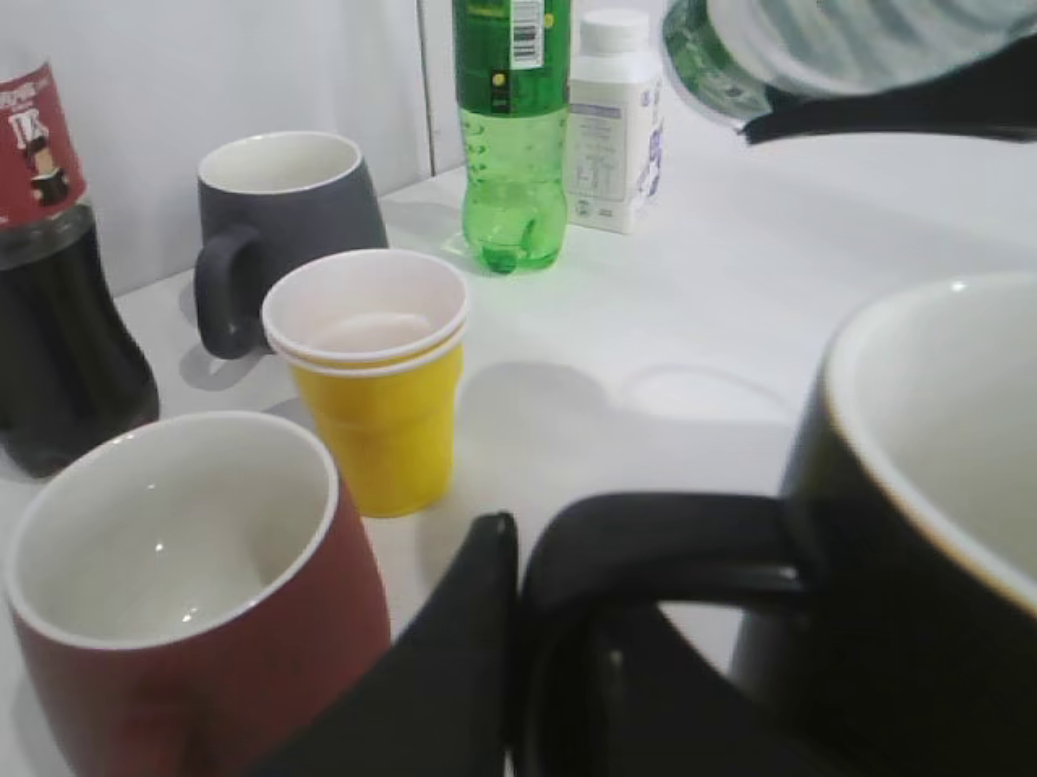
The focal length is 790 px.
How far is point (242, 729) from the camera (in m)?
0.179
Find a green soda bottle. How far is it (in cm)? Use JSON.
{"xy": [509, 41], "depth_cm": 37.6}
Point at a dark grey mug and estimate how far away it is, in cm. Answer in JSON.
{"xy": [285, 198], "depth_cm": 35.5}
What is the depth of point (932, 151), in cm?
59.1
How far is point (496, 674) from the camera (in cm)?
7.7
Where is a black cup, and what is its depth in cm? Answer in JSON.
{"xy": [883, 581], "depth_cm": 7.4}
